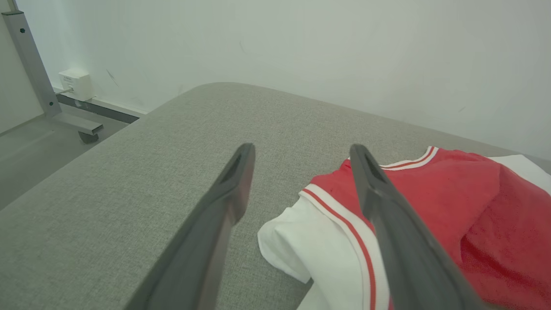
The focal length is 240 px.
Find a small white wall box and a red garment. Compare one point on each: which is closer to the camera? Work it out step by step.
Small white wall box: pixel (75, 78), depth ~ 75.7 cm
Red garment: pixel (522, 240), depth ~ 19.7 cm
Depths: 19.7 < 75.7
Answer: red garment
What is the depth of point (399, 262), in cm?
6.3
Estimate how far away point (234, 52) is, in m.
0.64
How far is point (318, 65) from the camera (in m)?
0.60
